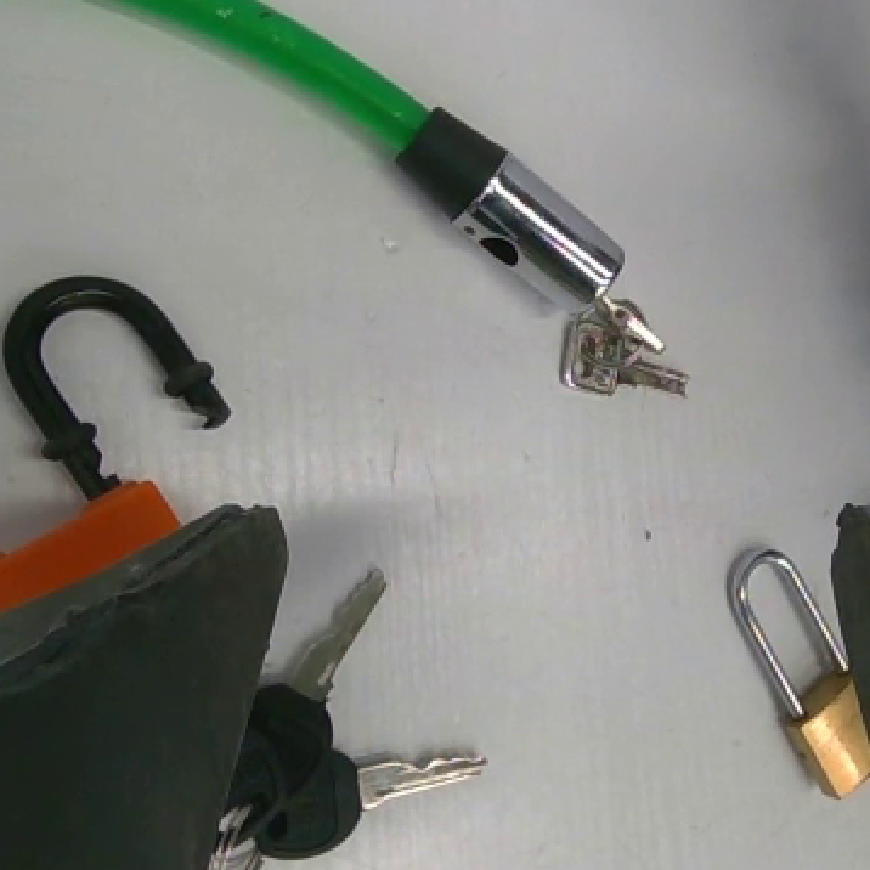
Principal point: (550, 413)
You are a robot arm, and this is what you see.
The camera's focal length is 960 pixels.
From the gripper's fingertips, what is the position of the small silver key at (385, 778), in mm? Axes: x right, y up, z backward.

[-37, -64, -64]

